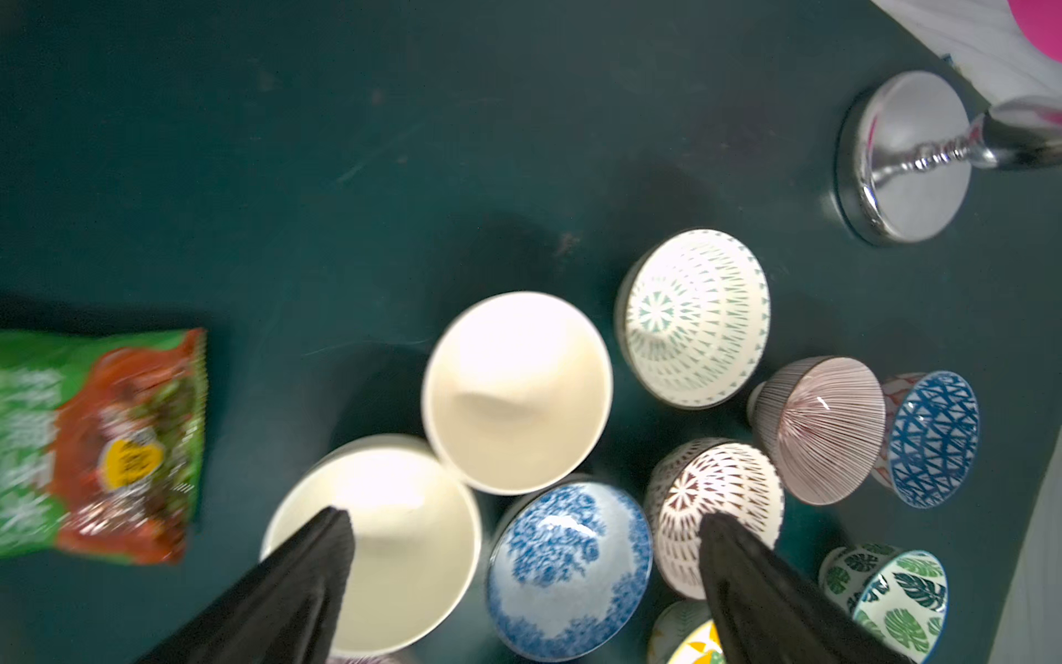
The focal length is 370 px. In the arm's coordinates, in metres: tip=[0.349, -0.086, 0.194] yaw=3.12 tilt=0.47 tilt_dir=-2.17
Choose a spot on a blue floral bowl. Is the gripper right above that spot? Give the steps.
Blue floral bowl: at (573, 549)
Going straight down, the gripper lands at: (462, 386)
Gap right in the picture ~ 0.081 m
Gap up in the picture ~ -0.123 m
Picture right, in the arm's axes = (cos(yaw), sin(yaw)) = (cos(3.12), sin(3.12)) = (-1.000, 0.022)
Picture up, in the arm's axes = (-sin(yaw), cos(yaw)) = (-0.022, -1.000)
Move = gap right * picture right + gap up * picture up = 0.081 * (-1.000, 0.022) + (-0.123) * (-0.022, -1.000) = (-0.078, 0.125) m
Goal = tip + move = (0.349, -0.086) + (-0.078, 0.125) = (0.271, 0.039) m
Distance to move = sqrt((-0.078)**2 + 0.125**2) = 0.147 m
Lined up (within 0.02 m)? 0.147 >= 0.02, so no
